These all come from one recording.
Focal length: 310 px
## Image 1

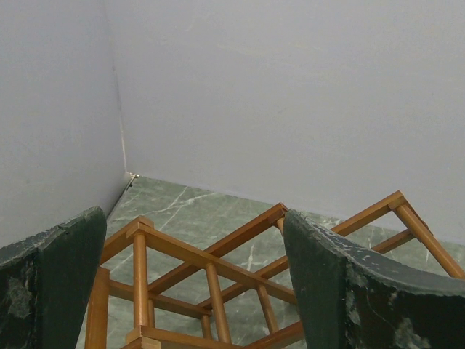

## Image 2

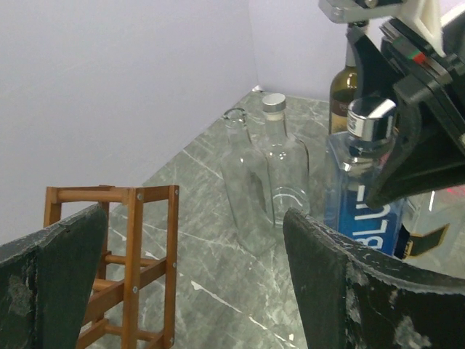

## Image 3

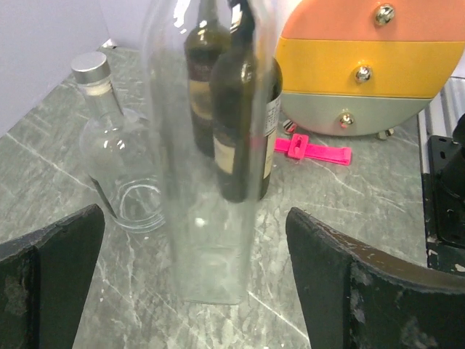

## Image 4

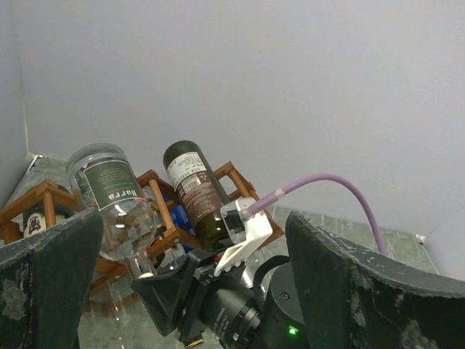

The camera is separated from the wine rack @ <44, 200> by 16.0 inches.
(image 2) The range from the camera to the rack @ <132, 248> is 13.2 inches.
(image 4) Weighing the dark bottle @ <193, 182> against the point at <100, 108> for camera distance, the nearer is the dark bottle @ <193, 182>.
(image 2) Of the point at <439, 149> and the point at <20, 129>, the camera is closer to the point at <439, 149>.
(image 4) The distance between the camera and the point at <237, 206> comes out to 12.0 inches.
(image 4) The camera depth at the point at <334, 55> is 24.7 inches.
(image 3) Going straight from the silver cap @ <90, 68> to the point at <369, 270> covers 10.5 inches.
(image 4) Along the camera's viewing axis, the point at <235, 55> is 24.2 inches out.
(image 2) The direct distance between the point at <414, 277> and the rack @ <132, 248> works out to 12.1 inches.
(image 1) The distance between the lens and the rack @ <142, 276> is 11.0 inches.
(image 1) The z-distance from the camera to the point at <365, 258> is 3.6 inches.
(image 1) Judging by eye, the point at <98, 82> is 20.6 inches from the camera.
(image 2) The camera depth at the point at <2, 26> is 17.4 inches.
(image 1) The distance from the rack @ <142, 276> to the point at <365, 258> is 9.2 inches.
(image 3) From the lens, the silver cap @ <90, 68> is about 10.3 inches away.
